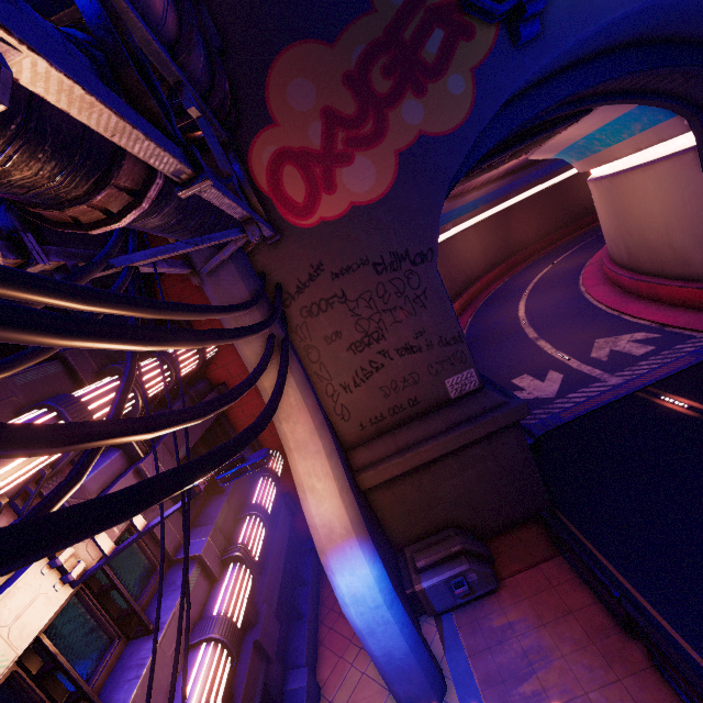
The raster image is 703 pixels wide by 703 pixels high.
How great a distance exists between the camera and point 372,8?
8312 millimetres

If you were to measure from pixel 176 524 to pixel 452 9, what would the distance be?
44.3ft

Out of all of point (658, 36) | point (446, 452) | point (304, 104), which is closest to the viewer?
point (304, 104)

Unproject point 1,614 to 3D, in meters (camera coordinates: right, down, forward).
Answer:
(-3.92, 2.95, 3.94)

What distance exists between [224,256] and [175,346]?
14.9 ft

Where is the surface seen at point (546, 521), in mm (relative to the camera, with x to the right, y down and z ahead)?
(5356, 4662, 9656)

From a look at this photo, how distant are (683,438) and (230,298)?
14.6 m

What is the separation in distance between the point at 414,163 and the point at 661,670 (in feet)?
39.1

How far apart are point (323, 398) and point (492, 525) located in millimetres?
6640

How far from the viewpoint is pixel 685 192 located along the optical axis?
16438 mm

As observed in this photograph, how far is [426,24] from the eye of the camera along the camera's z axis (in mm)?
8445

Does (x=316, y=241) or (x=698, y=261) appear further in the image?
(x=698, y=261)

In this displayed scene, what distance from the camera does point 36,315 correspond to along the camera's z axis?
163 cm

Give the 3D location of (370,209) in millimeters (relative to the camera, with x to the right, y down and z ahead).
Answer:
(505, -3737, 9234)

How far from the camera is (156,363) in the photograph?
7.96m

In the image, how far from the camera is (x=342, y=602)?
7258 mm

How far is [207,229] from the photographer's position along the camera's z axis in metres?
5.89

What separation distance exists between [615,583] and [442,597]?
4.18m

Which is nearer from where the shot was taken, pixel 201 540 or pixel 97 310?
pixel 97 310

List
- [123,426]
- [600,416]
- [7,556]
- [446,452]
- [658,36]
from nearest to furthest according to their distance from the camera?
[7,556] < [123,426] < [446,452] < [658,36] < [600,416]

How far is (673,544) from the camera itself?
28.8ft

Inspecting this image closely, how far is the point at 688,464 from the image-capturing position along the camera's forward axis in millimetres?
10570
